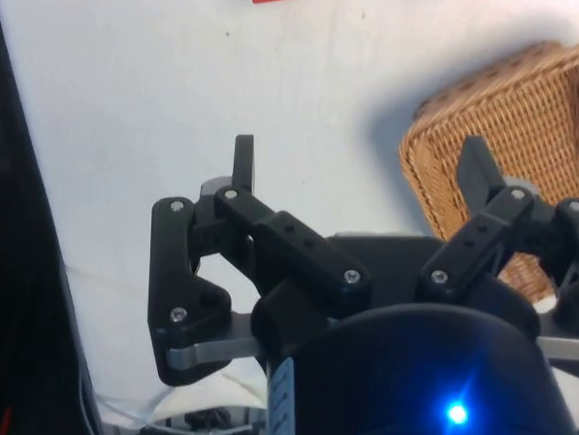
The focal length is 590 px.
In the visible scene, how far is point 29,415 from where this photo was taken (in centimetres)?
104.6

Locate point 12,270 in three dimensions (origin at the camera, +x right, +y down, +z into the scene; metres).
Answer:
(-0.685, 0.131, 1.462)

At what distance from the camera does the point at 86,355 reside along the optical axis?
2.579 feet

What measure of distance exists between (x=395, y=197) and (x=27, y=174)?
372mm

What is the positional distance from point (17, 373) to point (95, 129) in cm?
73.5

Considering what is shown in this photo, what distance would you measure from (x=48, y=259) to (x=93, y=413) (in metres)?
0.343

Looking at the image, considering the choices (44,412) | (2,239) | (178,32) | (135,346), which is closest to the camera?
(178,32)

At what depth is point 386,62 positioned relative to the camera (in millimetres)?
523

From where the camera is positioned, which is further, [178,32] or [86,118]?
[86,118]

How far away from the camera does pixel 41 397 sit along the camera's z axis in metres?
1.048

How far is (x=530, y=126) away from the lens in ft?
1.859

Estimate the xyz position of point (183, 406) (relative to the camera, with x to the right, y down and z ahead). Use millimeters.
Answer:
(-159, 283, 882)

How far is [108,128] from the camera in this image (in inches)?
21.67

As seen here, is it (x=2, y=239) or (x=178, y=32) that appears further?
(x=2, y=239)

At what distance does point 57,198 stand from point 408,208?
36.7cm

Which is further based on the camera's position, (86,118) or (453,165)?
(453,165)

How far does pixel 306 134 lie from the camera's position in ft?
1.862

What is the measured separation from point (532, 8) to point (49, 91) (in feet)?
1.369

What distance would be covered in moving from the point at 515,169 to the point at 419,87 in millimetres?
141

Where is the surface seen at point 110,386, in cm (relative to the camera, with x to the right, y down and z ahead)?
(-25.6, 24.1, 83.9)

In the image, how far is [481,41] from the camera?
1.692 ft

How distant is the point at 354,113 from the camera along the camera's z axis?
555mm

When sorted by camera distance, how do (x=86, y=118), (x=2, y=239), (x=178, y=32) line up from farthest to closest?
(x=2, y=239), (x=86, y=118), (x=178, y=32)
